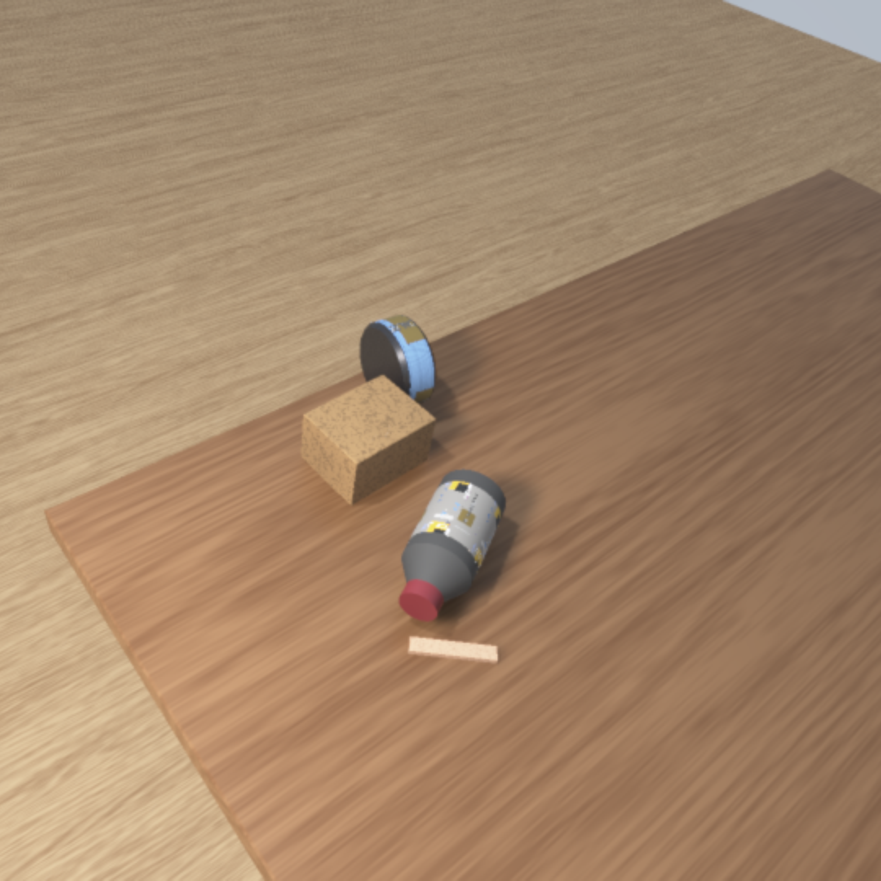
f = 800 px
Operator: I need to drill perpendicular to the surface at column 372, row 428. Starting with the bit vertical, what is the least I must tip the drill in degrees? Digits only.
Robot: 0
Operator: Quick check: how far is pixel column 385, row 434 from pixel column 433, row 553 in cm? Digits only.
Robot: 12.2
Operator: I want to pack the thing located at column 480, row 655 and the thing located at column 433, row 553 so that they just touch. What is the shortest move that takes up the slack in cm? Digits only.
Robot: 1.3
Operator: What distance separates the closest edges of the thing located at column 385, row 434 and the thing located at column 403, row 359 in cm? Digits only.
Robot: 0.6
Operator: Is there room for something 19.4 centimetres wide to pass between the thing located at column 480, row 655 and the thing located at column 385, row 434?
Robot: No
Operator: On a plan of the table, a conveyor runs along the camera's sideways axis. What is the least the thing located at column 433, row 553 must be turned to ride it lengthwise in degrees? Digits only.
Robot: 69
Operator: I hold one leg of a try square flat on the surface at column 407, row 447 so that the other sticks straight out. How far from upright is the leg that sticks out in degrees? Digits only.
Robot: 90
